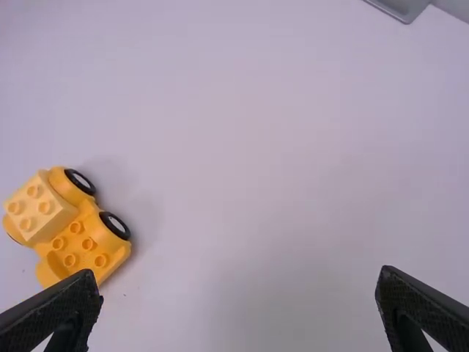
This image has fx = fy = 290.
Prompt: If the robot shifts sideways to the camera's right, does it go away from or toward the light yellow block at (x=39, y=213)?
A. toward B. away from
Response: B. away from

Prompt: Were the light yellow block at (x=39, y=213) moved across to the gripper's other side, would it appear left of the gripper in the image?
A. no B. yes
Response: A. no

